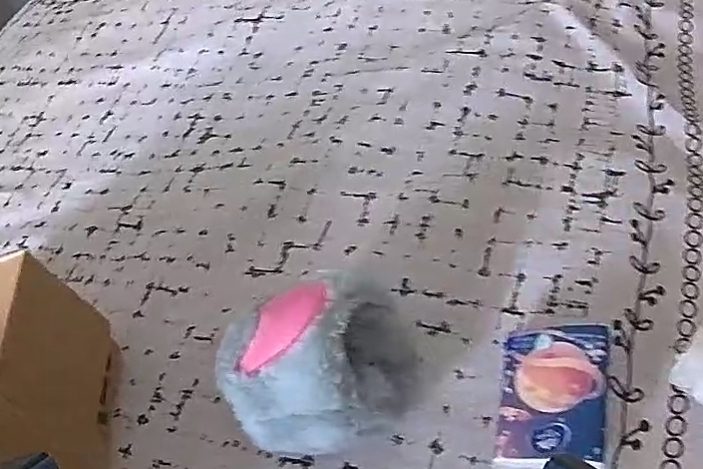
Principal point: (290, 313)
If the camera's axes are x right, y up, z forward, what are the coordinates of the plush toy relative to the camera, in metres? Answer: (0.008, -0.038, 0.306)
